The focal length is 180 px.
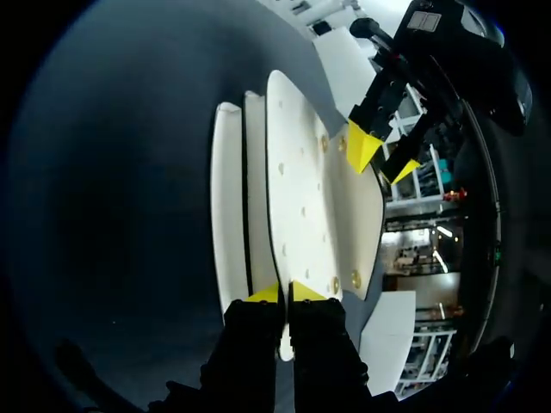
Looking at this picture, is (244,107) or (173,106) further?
(244,107)

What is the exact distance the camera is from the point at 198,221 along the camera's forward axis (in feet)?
0.390

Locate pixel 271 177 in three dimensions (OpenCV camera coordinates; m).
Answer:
(-0.007, -0.021, 0.105)

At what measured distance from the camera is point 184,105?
0.368 feet

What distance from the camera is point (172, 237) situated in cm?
10.2

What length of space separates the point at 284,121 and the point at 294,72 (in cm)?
24.6

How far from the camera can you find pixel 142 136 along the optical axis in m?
0.087

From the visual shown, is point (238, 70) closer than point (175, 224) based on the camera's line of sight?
No

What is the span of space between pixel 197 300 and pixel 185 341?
0.034 metres

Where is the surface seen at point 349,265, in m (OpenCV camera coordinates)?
(0.068, 0.053, 0.175)

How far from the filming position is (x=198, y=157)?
12.3 centimetres

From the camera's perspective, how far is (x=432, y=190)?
1804mm

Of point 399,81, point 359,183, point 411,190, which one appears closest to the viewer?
point 399,81

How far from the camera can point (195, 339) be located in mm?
98

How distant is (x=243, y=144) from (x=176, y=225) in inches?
3.52

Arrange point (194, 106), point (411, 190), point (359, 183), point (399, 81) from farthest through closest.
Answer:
point (411, 190) → point (359, 183) → point (194, 106) → point (399, 81)

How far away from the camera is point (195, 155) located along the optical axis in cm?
12.1

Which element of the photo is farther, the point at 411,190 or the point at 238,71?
the point at 411,190

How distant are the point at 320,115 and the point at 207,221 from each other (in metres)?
0.302

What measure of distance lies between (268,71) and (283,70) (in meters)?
0.055

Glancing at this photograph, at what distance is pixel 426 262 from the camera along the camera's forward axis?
308.8 centimetres

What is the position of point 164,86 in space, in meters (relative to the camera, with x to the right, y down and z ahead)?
(-0.096, -0.103, 0.096)

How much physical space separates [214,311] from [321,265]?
0.315ft
